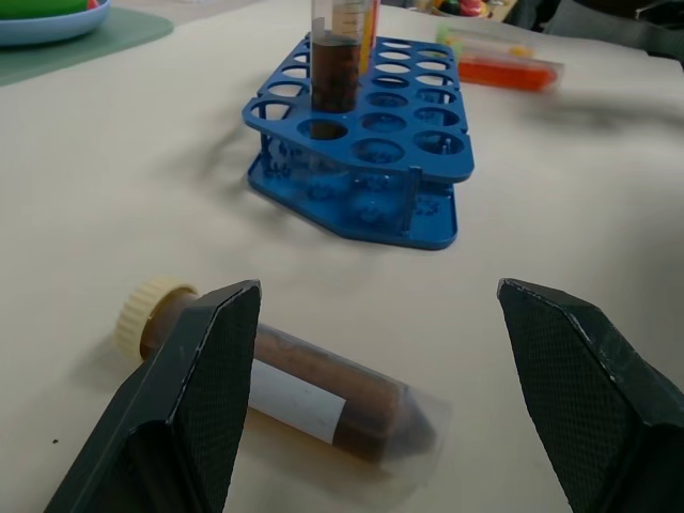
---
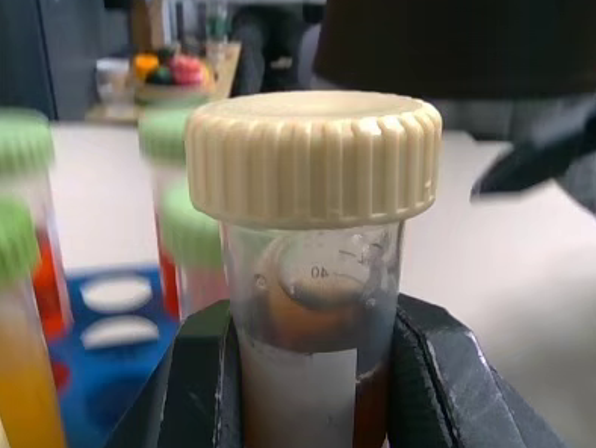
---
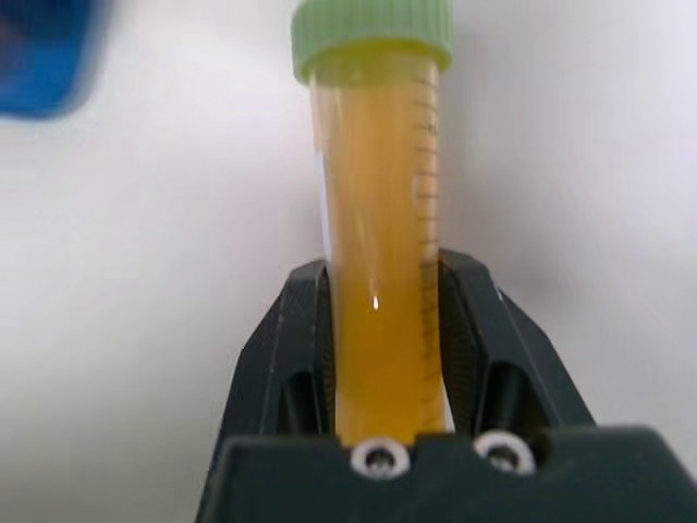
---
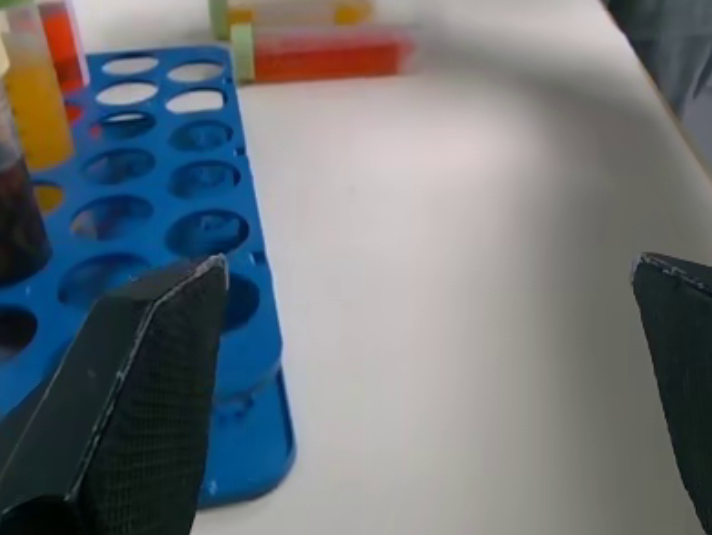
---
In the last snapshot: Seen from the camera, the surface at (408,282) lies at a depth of 0.290 m.
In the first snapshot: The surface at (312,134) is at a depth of 0.243 m.
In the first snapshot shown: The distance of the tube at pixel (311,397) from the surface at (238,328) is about 0.059 m.
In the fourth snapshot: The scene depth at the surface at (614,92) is 0.429 m.
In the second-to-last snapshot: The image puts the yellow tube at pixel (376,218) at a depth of 0.084 m.
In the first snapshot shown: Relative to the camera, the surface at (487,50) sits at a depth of 0.481 m.
